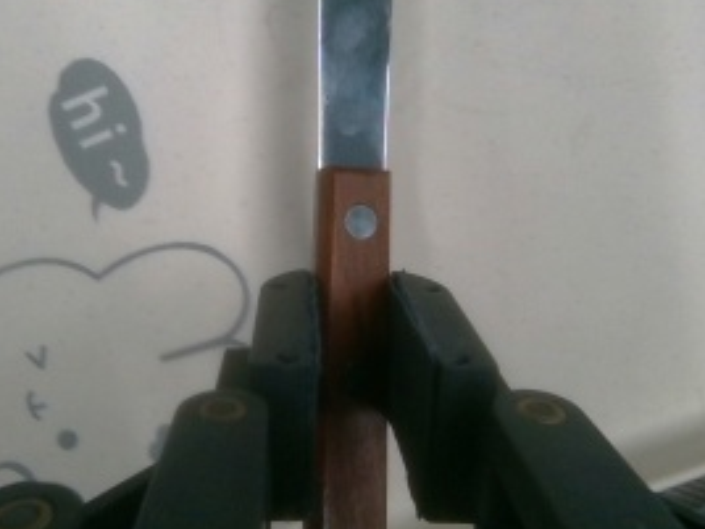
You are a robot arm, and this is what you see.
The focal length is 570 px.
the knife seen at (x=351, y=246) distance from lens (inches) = 3.4
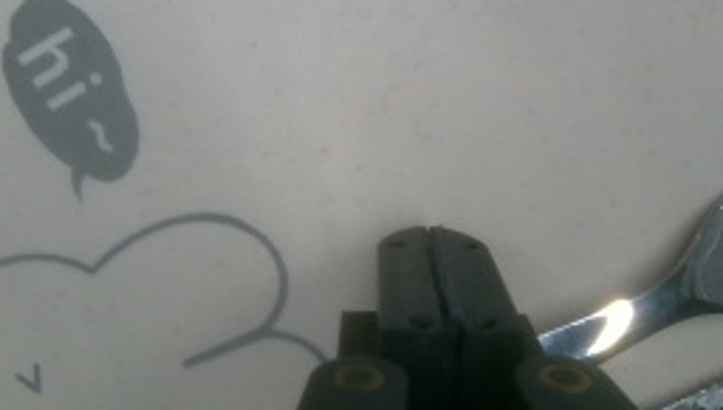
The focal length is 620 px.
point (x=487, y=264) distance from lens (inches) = 3.4
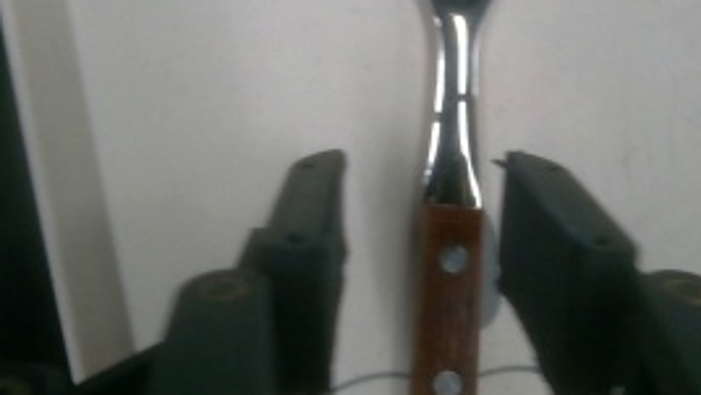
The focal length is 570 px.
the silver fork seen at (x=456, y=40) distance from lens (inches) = 4.8
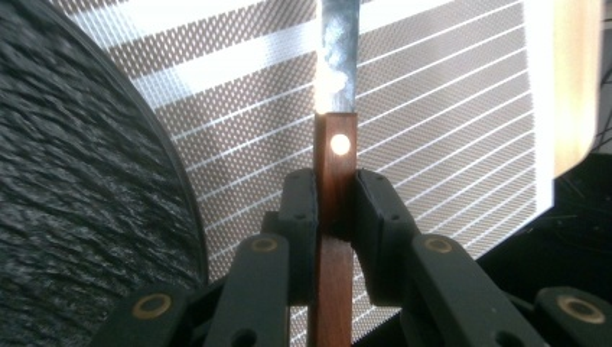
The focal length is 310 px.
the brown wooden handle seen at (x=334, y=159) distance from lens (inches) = 3.4
